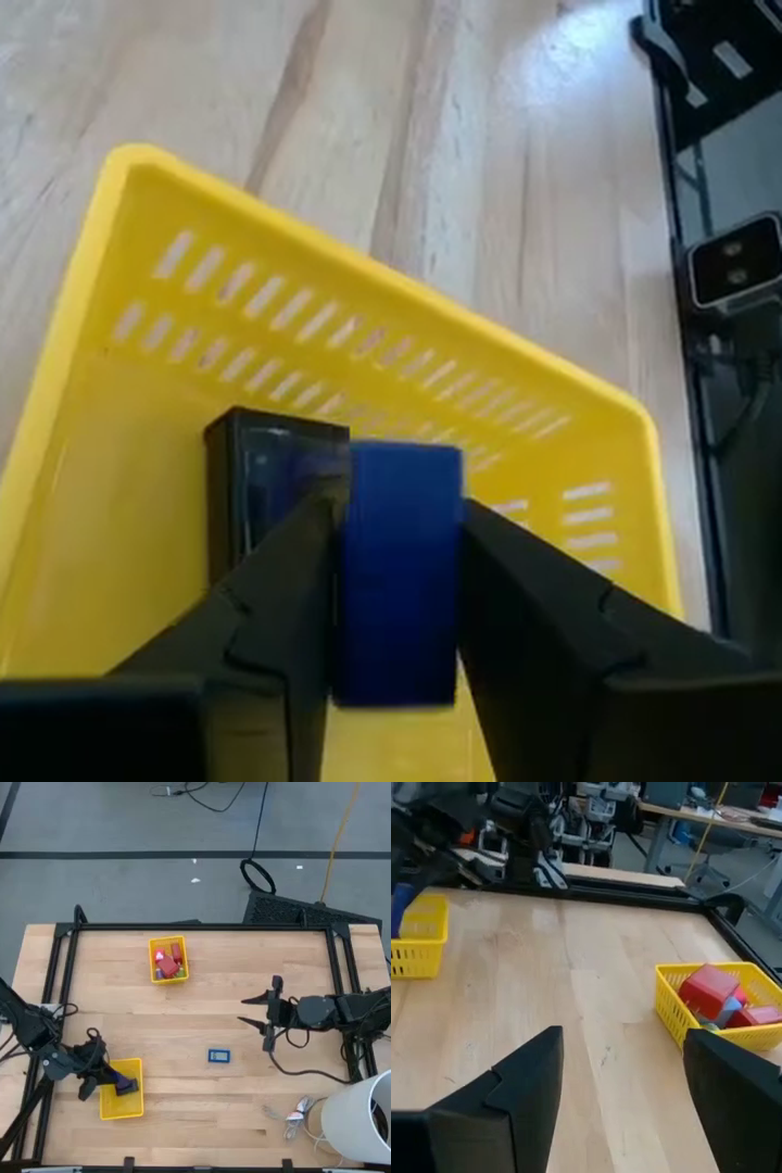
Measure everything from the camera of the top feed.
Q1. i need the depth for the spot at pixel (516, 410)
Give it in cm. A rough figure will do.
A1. It's about 20 centimetres away.

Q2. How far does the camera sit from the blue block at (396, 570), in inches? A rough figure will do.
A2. I'd estimate 4 inches.

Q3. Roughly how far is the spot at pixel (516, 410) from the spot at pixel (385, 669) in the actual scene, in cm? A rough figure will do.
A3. Close to 12 centimetres.

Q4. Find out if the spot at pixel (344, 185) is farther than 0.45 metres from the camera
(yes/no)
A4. No.

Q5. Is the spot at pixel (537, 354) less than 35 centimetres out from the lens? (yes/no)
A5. Yes.

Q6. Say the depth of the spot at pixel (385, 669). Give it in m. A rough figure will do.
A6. Depth: 0.09 metres.

